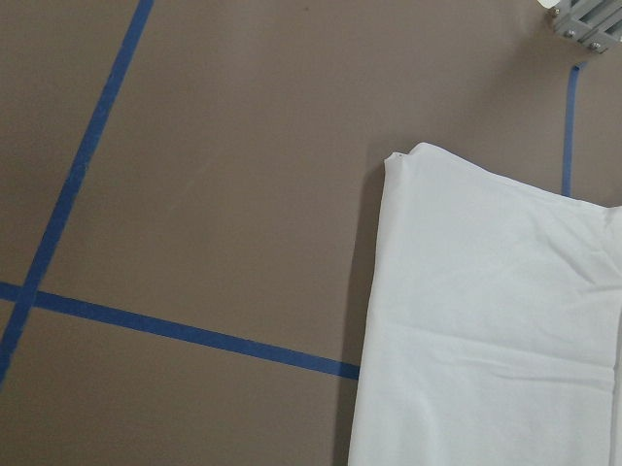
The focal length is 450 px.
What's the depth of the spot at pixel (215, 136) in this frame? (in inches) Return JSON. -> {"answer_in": 13.2}
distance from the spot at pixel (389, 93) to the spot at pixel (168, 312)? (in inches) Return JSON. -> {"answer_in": 9.9}
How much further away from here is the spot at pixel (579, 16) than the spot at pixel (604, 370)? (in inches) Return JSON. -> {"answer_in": 2.3}
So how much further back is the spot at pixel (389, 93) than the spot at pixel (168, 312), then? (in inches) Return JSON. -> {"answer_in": 3.6}
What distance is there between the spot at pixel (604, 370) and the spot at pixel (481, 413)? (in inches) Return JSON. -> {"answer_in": 5.1}
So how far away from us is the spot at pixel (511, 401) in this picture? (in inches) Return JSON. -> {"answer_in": 13.8}
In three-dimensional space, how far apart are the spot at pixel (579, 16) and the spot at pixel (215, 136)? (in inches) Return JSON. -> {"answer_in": 14.9}
